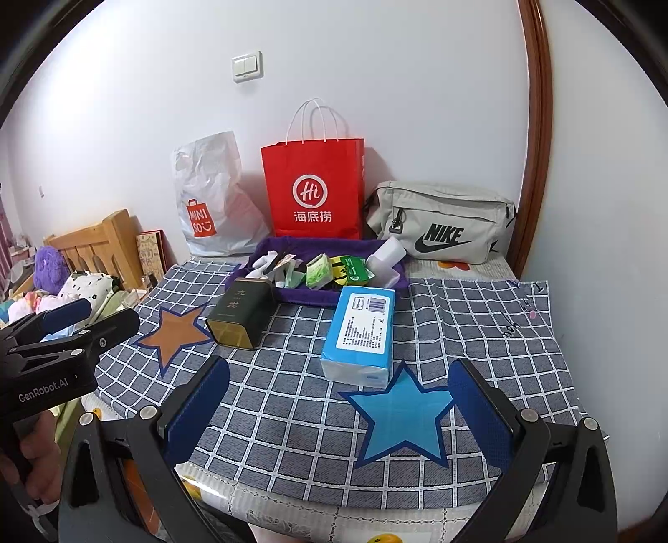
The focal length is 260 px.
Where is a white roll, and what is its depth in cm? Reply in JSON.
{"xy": [388, 255], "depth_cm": 52.0}
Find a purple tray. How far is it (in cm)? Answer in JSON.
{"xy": [267, 249], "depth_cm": 63.7}
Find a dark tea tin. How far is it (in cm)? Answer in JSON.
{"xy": [240, 313], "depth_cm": 38.3}
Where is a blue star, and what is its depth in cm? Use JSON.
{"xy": [401, 418], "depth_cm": 29.4}
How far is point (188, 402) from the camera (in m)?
0.073
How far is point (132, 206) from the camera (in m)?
0.783
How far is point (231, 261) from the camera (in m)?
0.634
